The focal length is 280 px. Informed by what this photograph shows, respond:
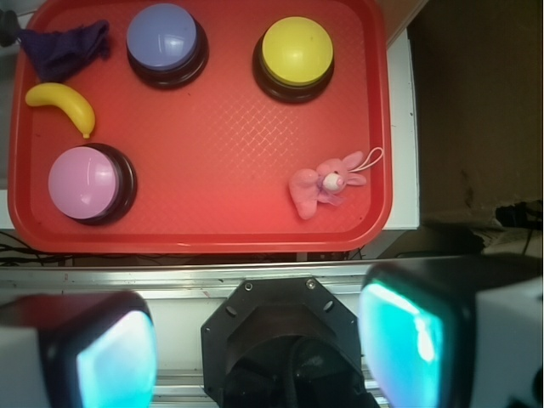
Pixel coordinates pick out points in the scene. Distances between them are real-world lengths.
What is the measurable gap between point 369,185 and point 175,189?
209 millimetres

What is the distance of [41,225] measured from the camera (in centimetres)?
29.1

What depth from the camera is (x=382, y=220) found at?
11.32 inches

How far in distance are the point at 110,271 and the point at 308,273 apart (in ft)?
0.675

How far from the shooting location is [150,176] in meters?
0.296

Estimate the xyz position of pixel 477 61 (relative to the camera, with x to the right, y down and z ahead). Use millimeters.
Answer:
(245, -164, 287)

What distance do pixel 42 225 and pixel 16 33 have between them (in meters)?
0.216

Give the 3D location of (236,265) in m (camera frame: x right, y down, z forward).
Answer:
(-0.022, 0.059, 0.286)

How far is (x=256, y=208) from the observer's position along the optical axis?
298 millimetres

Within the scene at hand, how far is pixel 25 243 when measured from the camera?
29.1 centimetres

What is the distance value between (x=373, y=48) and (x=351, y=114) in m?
0.077

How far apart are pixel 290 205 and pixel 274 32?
6.77 inches

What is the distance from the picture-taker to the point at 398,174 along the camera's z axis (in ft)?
1.008

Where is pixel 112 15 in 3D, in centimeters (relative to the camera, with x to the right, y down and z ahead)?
(-16.7, -22.1, 30.0)

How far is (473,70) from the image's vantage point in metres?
0.294

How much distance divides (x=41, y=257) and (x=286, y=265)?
0.876ft

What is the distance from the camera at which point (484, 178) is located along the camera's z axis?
30.7 cm

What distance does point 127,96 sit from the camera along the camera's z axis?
0.298 metres
